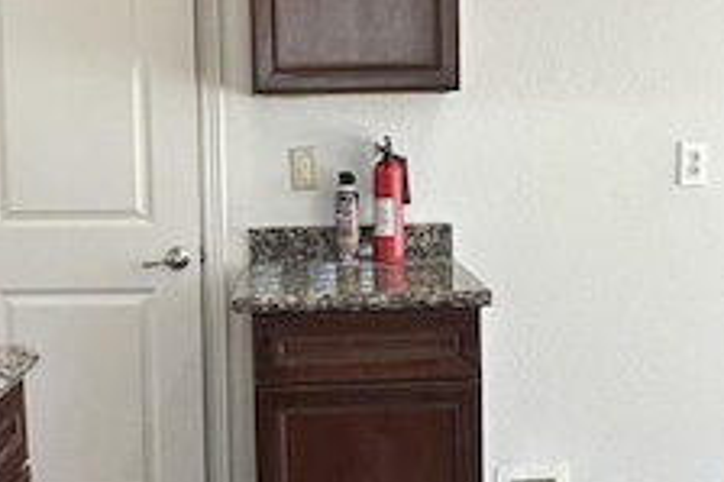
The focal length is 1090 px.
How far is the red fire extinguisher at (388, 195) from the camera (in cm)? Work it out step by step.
Edge pixels: (390, 142), (390, 267)
Real size ≈ 32.8 cm
Size in pixels = 267 - 142 = 125 px
Depth = focal length * real size / size in pixels = 1090 * 32.8 / 125 = 286.0 cm
